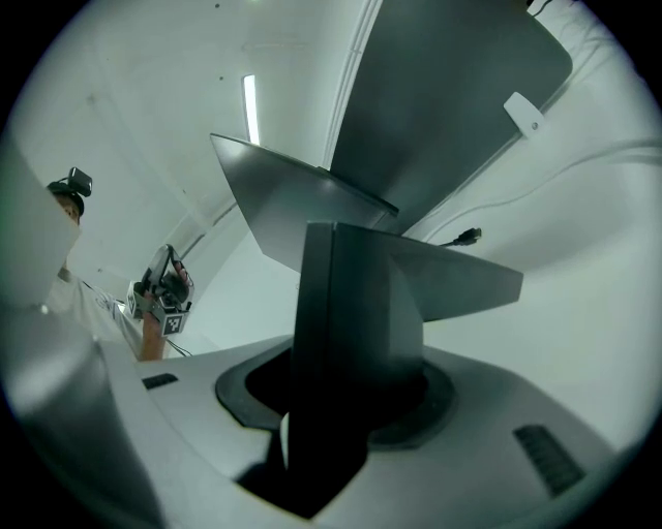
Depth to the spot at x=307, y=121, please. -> 265.6 cm
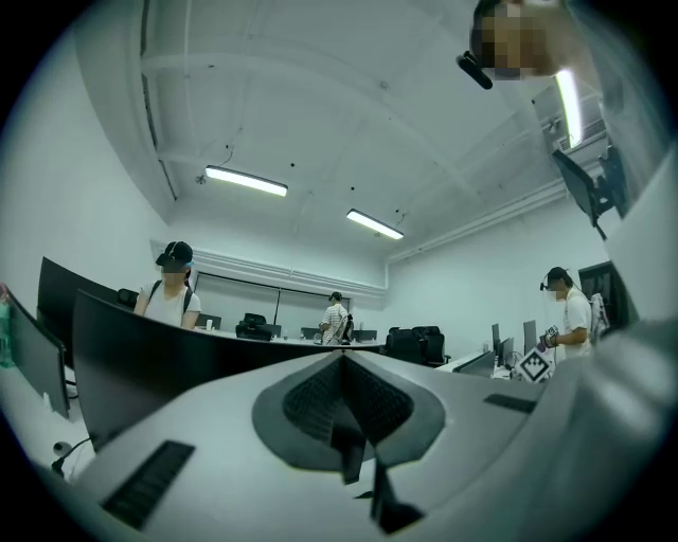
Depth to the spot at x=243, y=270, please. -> 272.1 cm
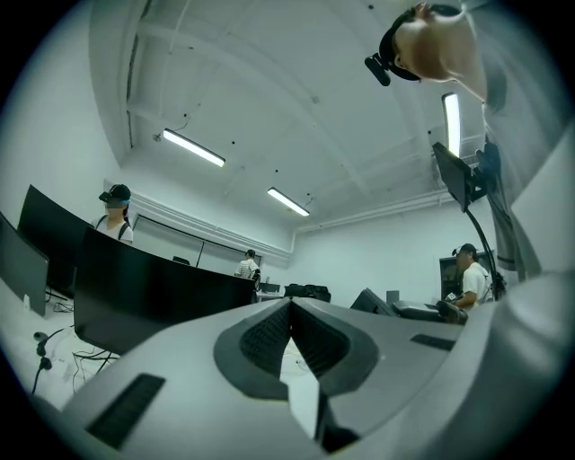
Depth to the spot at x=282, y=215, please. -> 455.8 cm
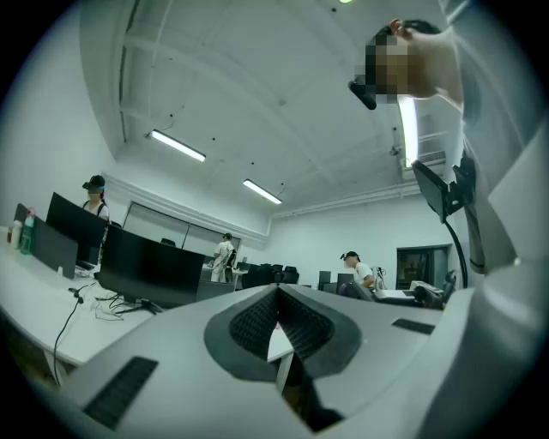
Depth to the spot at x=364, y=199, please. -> 266.9 cm
